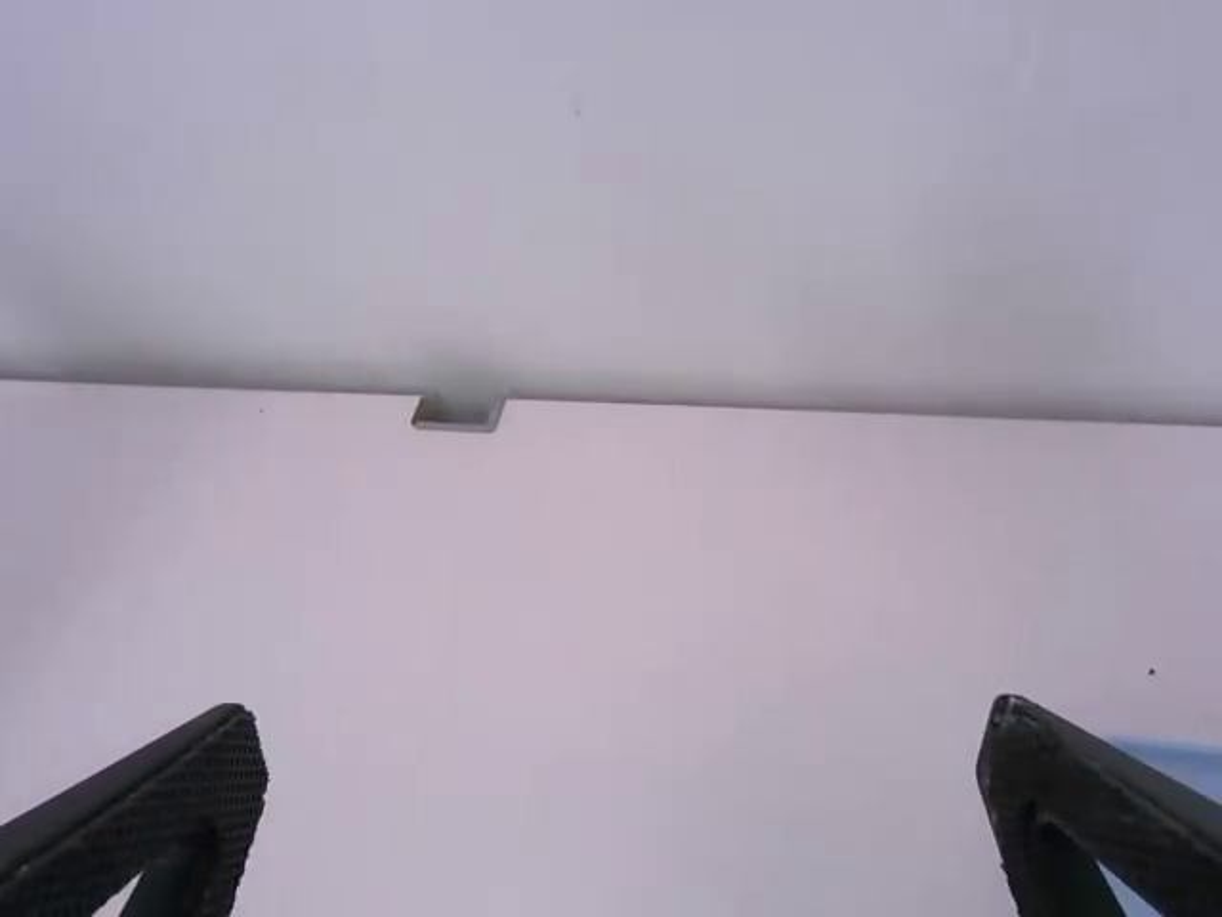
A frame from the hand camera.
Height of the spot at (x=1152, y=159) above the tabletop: 6 inches.
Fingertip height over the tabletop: 11 inches.
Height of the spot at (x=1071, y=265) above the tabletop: 4 inches.
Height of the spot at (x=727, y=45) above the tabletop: 9 inches.
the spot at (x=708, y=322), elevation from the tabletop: 2 inches.
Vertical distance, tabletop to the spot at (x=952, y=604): 0 inches.
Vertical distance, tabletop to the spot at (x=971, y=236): 5 inches.
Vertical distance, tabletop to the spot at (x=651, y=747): 0 inches.
